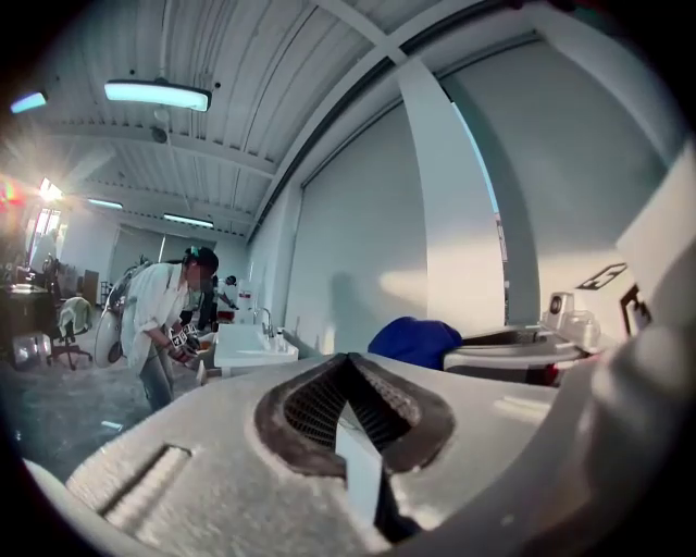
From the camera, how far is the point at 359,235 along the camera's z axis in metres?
0.979

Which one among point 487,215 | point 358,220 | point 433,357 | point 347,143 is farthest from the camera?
point 347,143

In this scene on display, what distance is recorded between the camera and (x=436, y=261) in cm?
43.9

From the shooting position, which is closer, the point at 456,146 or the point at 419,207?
the point at 456,146

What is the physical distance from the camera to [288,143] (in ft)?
5.277

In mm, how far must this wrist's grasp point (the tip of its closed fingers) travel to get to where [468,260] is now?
412

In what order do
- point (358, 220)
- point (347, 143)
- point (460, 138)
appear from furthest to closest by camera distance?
1. point (347, 143)
2. point (358, 220)
3. point (460, 138)

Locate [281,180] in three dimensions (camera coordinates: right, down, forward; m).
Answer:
(-0.943, -1.387, 2.085)

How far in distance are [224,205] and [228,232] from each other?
39.82 inches

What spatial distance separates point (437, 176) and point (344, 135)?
1280 mm

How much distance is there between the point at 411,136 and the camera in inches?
29.57

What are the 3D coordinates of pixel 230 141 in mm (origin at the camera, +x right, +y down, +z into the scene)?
(-1447, -1669, 1440)

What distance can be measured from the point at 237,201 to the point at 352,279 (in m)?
3.295

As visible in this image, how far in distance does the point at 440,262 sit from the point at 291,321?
144.9cm

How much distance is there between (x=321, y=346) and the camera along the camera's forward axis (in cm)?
108.7

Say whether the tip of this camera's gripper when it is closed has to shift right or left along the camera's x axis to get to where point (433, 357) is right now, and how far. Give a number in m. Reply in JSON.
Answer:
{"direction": "right", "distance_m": 0.060}

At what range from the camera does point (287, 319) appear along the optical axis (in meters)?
1.632

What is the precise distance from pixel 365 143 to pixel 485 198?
1.149 meters

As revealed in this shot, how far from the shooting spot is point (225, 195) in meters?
2.562

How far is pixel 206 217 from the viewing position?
2.996 m

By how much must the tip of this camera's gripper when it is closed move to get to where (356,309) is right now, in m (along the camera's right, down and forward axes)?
(0.045, 0.132, 0.785)

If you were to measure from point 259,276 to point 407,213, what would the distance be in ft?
7.633

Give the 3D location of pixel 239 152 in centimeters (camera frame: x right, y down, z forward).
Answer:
(-138.7, -160.5, 161.5)

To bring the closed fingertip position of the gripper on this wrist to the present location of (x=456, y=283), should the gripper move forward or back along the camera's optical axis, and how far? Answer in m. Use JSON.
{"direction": "forward", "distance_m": 0.277}

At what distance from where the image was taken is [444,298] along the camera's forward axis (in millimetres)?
406

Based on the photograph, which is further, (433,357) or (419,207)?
(419,207)

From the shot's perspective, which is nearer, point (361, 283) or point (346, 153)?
point (361, 283)
